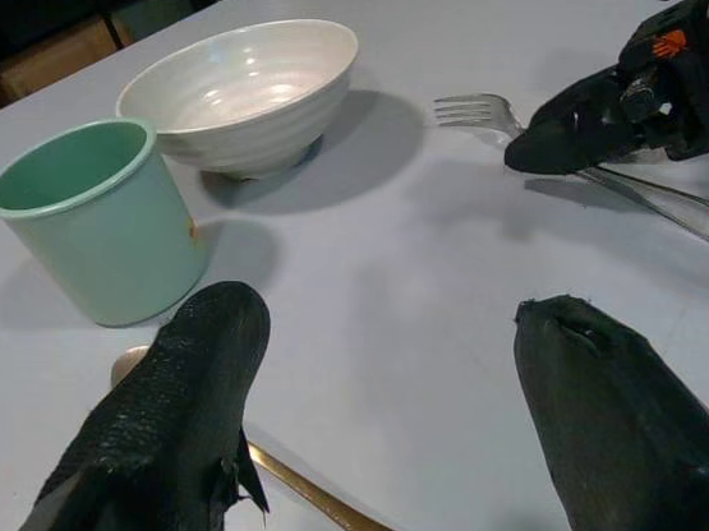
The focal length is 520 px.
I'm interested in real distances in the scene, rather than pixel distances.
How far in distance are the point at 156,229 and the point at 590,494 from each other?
0.219 metres

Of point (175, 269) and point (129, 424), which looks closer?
point (129, 424)

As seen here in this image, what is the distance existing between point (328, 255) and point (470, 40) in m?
0.281

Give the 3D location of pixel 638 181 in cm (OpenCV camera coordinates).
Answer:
(14.9, -4.4, 27.2)

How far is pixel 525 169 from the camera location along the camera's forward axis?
10.69 inches

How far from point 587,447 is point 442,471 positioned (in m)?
0.121

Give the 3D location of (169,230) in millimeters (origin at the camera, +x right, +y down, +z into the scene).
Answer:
(-91, -17, 251)

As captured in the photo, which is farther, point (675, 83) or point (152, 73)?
point (152, 73)

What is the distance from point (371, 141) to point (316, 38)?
0.264ft

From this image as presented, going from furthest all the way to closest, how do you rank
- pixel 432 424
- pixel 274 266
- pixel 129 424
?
1. pixel 274 266
2. pixel 432 424
3. pixel 129 424

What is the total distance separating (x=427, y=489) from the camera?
0.600 feet

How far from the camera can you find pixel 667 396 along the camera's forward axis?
0.065 metres

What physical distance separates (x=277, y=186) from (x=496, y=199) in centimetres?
13.9

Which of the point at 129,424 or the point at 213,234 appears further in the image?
the point at 213,234

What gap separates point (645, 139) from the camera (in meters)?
0.218

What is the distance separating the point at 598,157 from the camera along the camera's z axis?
9.26 inches

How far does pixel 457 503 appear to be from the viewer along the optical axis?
177mm

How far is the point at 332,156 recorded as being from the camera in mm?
354

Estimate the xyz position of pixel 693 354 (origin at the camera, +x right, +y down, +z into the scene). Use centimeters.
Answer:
(13.3, 3.5, 20.3)

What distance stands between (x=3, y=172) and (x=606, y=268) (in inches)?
11.52

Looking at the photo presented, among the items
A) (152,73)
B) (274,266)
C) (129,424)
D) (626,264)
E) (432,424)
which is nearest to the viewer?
(129,424)

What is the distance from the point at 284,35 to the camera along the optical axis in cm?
37.3

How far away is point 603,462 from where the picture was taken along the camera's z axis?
2.78 inches
